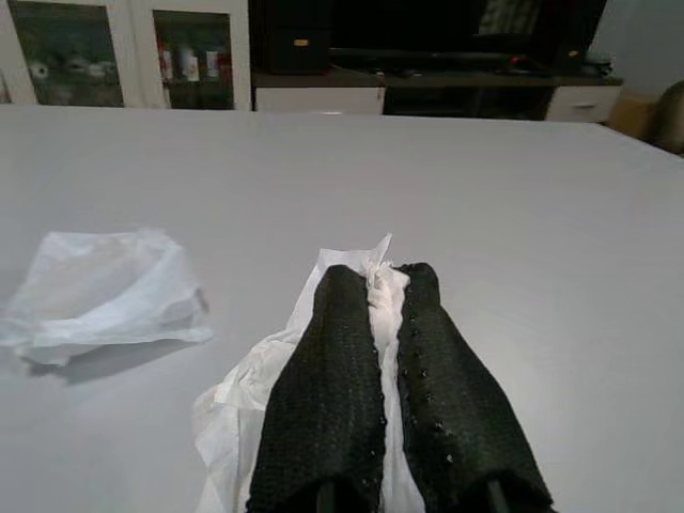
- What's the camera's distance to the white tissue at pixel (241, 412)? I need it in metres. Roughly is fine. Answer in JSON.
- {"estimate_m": 0.08}
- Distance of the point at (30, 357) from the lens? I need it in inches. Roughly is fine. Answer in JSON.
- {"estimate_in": 8}
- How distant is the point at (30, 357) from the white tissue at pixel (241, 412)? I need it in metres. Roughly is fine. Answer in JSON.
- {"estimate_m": 0.19}
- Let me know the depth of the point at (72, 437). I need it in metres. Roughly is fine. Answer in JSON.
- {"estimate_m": 0.18}
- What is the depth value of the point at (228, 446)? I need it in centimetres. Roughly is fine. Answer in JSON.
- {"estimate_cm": 8}
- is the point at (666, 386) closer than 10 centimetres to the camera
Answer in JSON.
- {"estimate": false}
